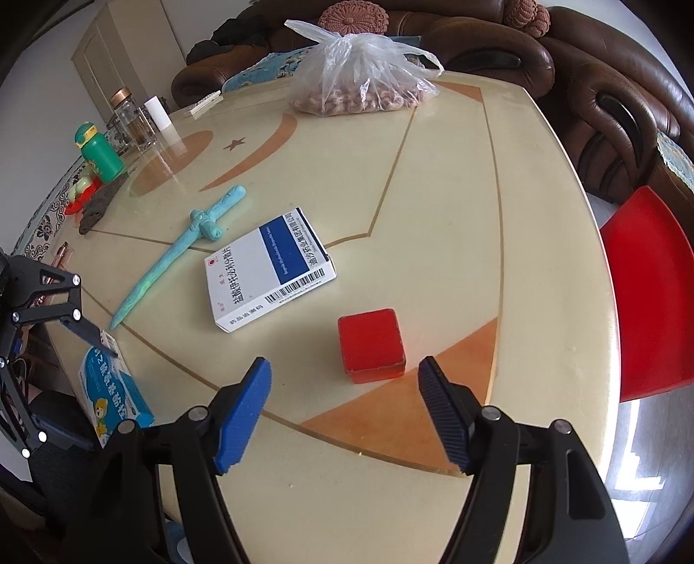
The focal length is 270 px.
1. Tell me how far into the scene the spot at <424, 421> sits, measured from the camera. Report lengths in metres. Answer in JSON.
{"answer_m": 0.128}
2. How far into the scene is the spot at <512, 223>, counting from the camera? Report lengths in metres. Answer in JSON.
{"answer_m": 0.179}
3. What is the depth value of the spot at <226, 200>? Report lengths in metres. Answer in JSON.
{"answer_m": 0.231}
4. how far away is the spot at <402, 398> from the camera in this shot
Report lengths in metres. Answer in JSON.
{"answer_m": 0.136}
